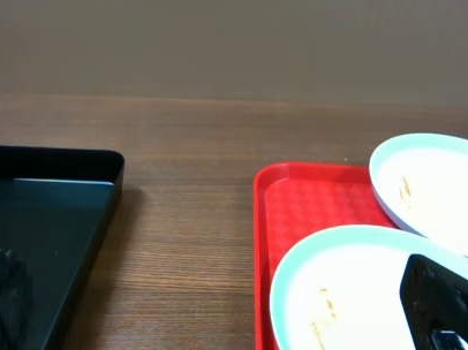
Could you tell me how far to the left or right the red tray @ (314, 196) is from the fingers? 10.4 cm to the right
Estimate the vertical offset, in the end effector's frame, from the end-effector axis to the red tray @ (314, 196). 15.2 cm down
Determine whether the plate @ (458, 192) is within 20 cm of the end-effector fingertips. No
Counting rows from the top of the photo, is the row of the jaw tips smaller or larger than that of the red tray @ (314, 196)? Larger
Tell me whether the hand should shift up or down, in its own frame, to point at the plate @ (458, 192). Down
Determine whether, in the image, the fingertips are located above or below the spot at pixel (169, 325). Above
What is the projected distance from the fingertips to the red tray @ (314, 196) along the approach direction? 26.2 cm
